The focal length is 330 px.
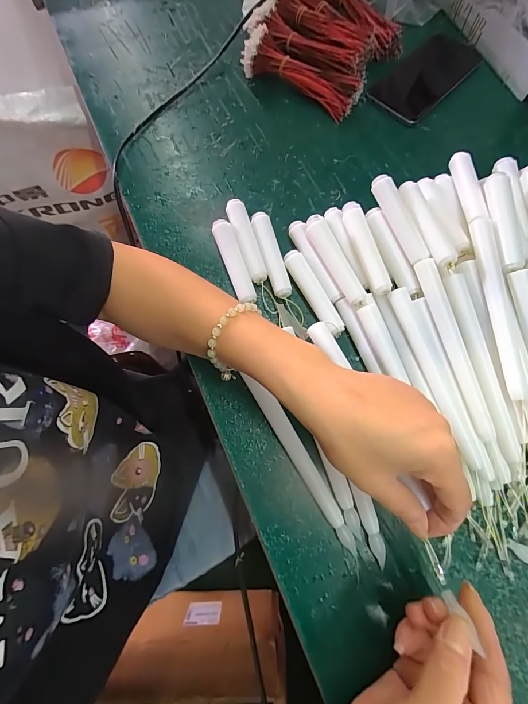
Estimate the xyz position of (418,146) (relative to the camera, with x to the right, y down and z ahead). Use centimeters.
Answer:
(17.6, -23.4, 35.8)

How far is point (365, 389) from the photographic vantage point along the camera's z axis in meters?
0.198

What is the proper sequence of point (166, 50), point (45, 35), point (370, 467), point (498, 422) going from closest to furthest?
point (370, 467)
point (498, 422)
point (166, 50)
point (45, 35)

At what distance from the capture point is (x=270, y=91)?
388mm

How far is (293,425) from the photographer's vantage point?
27.5 centimetres

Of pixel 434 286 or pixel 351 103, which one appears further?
pixel 351 103

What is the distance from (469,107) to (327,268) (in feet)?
0.913

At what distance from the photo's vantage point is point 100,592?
33.2cm

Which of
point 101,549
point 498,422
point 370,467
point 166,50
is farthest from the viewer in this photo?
point 166,50

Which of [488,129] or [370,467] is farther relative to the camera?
[488,129]

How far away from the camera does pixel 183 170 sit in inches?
14.37

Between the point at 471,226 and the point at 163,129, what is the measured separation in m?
0.351

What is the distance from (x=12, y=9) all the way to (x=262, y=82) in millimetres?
489

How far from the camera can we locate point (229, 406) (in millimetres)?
292

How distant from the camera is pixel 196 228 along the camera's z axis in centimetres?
34.1

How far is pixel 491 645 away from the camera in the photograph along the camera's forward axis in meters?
0.194

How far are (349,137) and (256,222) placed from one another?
163 mm

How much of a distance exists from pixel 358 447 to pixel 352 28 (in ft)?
1.503

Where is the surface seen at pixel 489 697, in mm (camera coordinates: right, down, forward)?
(122, 184, 187)

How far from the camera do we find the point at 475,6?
1.187 ft

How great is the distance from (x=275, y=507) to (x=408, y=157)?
0.384 meters

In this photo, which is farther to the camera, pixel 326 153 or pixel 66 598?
pixel 326 153

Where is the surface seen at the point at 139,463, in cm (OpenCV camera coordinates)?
(-14.8, 13.2, 41.4)
